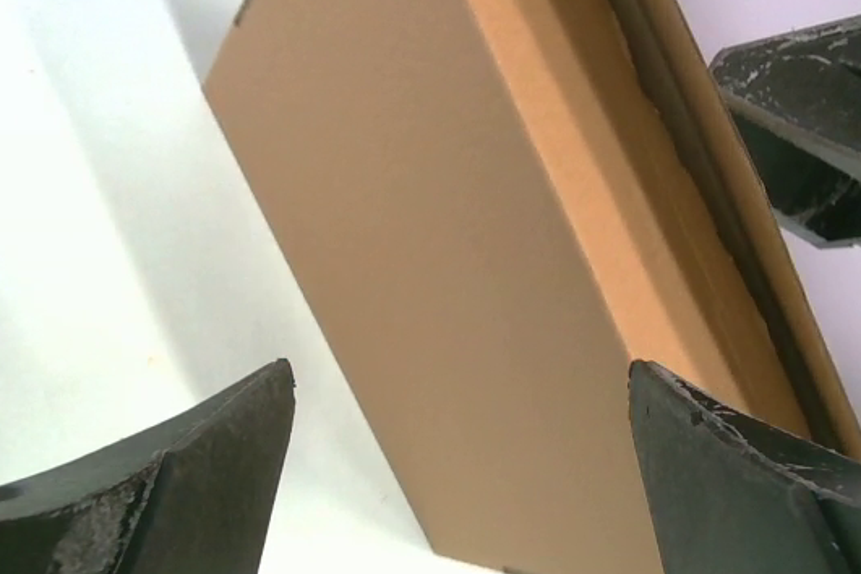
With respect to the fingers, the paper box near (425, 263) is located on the left.
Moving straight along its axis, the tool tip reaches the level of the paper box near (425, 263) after 7.6 cm.
